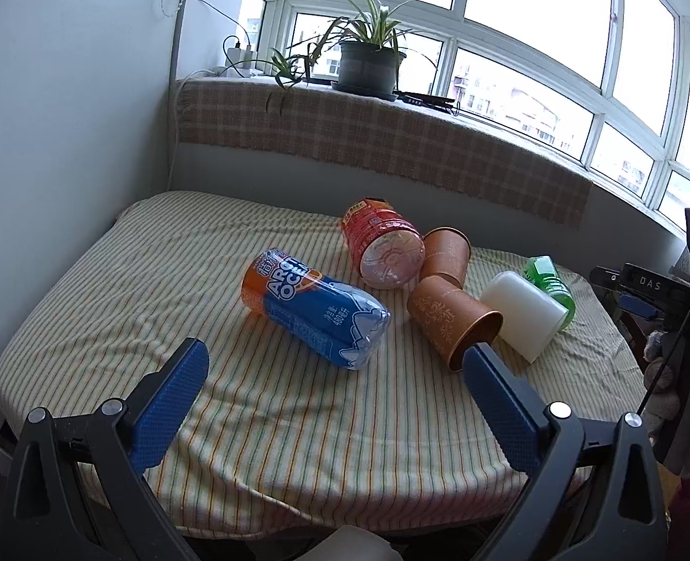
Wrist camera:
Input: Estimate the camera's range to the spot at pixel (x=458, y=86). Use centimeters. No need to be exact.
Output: 108 cm
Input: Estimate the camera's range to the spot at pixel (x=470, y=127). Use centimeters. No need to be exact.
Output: 50 cm
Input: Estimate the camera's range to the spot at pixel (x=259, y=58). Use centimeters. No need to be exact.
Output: 95 cm
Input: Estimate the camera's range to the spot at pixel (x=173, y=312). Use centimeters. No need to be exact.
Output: 27 cm
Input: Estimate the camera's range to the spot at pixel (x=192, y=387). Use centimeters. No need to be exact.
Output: 9 cm
